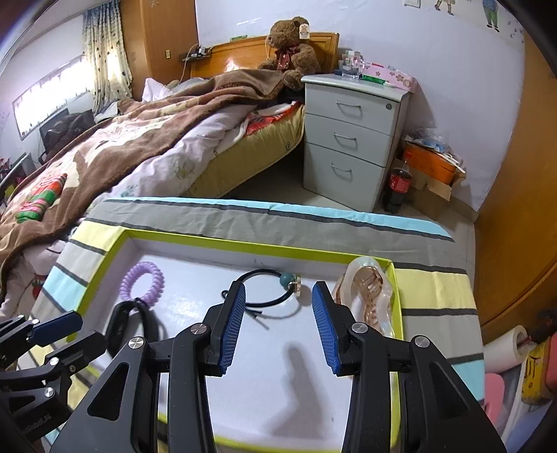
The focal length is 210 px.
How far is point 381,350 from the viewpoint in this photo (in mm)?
62

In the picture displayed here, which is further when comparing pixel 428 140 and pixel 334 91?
pixel 428 140

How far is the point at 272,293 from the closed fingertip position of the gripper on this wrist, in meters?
0.055

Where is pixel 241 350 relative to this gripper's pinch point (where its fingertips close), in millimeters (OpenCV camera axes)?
(-29, 55, 20)

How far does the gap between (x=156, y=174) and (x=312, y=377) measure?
0.537 m

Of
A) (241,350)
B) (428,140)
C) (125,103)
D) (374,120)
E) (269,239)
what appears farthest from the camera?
(125,103)

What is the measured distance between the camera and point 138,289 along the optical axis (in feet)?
0.600

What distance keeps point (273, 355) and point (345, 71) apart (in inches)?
41.52

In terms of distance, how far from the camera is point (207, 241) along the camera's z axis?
0.617 feet

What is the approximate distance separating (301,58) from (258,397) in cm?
109.9

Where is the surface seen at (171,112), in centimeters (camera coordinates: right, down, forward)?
(-53.4, -61.5, 86.5)

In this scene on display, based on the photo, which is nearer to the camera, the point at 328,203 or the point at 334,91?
the point at 334,91

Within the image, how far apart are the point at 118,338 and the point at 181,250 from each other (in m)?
0.111

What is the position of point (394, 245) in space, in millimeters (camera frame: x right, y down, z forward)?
(130, 12, 213)

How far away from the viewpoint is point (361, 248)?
212mm

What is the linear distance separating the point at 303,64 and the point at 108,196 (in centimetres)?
93.4

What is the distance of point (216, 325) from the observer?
81mm

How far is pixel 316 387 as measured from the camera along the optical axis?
0.417ft

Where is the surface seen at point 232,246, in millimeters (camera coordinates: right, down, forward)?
(-40, 11, 187)

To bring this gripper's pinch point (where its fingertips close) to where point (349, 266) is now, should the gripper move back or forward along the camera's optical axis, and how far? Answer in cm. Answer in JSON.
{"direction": "forward", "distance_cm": 2.8}

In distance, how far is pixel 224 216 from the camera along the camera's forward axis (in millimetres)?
250

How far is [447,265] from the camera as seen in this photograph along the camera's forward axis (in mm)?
188

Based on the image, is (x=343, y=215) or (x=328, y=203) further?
(x=328, y=203)

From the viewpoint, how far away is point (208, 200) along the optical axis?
27.3 centimetres

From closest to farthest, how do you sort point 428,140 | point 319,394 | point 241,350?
point 319,394
point 241,350
point 428,140

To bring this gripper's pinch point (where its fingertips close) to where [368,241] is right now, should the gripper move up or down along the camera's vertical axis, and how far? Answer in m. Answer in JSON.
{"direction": "up", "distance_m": 0.029}

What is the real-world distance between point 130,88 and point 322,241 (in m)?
2.767
